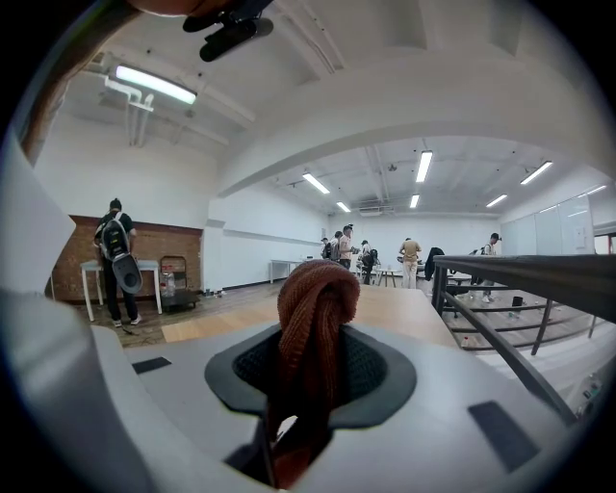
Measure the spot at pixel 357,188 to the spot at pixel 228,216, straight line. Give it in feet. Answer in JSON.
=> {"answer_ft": 14.1}
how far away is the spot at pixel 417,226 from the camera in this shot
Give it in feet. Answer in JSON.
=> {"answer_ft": 16.0}
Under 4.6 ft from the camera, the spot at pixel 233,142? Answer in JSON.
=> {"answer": false}
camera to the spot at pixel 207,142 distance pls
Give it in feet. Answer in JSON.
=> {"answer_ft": 8.2}
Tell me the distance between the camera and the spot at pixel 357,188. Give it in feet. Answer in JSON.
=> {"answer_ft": 16.1}
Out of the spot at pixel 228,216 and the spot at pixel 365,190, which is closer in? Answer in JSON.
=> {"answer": "spot at pixel 228,216"}
